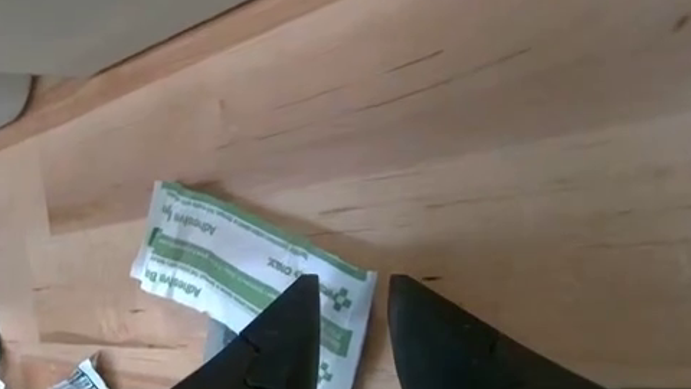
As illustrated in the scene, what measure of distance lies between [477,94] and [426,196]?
0.97 inches

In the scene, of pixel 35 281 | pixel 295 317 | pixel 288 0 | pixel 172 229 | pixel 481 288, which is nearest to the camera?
pixel 295 317

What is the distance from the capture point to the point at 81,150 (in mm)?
174

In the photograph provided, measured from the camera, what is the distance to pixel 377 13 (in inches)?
4.41

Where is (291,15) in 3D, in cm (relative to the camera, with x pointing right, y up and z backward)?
(-1.4, 4.7, -12.4)

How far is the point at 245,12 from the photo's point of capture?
131 mm

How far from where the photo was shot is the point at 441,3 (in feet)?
0.344

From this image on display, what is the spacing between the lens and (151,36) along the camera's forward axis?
135 mm

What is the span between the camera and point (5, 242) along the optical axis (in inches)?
8.21

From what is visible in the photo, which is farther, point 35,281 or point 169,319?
point 35,281

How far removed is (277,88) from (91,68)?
7.4 cm

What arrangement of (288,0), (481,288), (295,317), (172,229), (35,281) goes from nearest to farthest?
(295,317) → (481,288) → (288,0) → (172,229) → (35,281)

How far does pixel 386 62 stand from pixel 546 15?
34 mm

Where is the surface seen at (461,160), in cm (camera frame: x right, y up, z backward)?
(2.5, 0.7, -10.4)

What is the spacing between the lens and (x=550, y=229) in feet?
0.314

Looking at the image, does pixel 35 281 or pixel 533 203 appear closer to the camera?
pixel 533 203

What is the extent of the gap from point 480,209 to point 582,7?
43 mm

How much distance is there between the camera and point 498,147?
0.100m

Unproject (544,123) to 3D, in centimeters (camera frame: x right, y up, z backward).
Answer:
(4.0, 1.4, -9.6)

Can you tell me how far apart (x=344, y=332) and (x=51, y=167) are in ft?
0.481

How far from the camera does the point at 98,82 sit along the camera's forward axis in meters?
0.166

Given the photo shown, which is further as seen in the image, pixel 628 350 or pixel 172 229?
pixel 172 229

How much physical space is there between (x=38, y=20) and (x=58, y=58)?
0.030m
